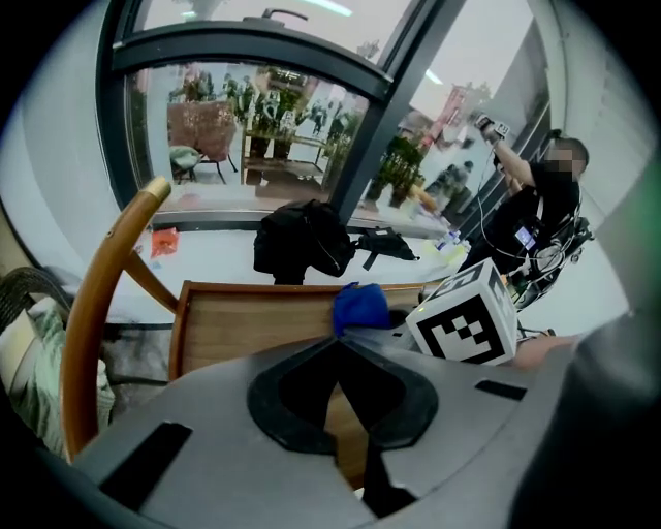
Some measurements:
In this image, is the cloth @ (362, 306) over 110mm away from the camera?
A: No
B: Yes
B: Yes
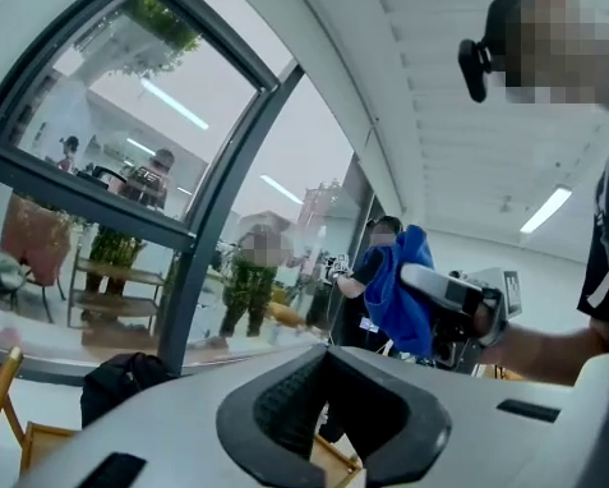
In this image, is pixel (432, 194) over 4600mm away from the camera?
A: Yes
B: No
B: No
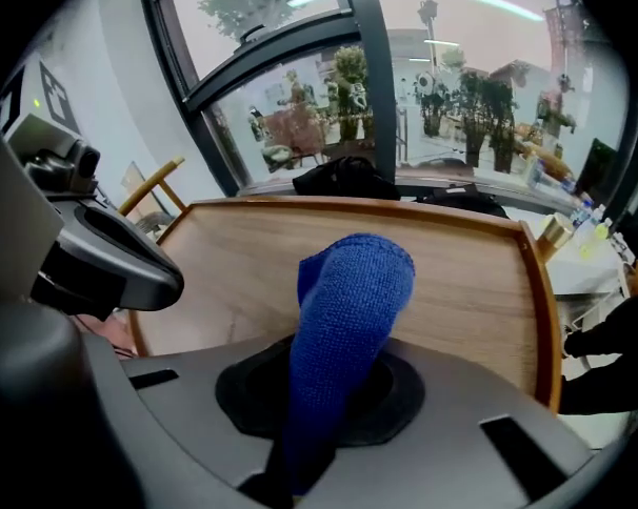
In this image, is the cloth @ (350, 309) over 26mm away from the camera?
A: Yes
B: No
A: Yes
